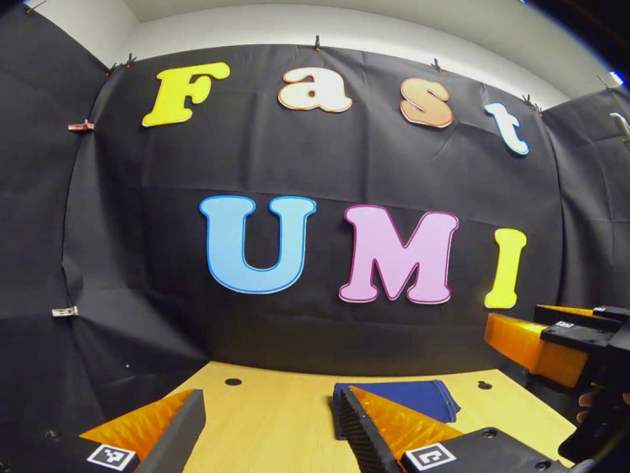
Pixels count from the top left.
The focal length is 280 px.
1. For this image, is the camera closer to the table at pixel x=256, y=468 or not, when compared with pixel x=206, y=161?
Yep.
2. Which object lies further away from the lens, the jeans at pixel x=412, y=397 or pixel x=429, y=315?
Pixel x=429, y=315.
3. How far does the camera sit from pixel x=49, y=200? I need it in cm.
53.2 cm.
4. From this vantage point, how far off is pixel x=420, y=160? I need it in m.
0.821 m.
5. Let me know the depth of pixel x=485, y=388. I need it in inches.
27.2 in.
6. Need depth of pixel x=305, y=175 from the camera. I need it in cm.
80.9 cm.
